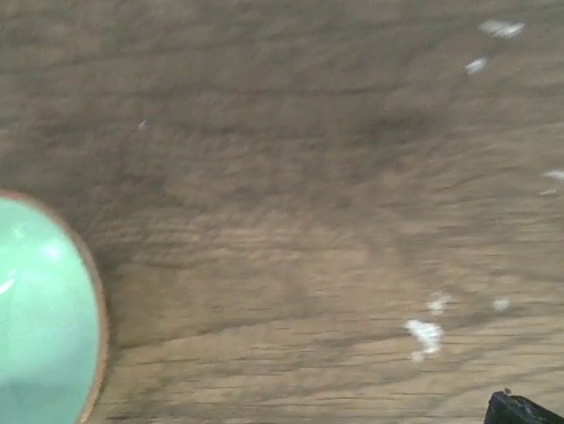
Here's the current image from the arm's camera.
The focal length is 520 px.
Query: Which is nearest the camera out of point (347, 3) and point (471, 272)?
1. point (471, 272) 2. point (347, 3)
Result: 1.
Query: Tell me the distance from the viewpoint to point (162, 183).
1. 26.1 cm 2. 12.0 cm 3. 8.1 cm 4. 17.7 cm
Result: 1.
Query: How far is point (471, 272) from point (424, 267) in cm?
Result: 1.9 cm
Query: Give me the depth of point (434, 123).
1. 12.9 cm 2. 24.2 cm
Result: 2.
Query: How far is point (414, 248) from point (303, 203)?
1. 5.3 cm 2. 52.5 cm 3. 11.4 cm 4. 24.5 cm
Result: 1.
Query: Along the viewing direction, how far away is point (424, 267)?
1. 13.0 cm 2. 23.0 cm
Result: 2.
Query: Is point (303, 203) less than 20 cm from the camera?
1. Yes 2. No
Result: 2.
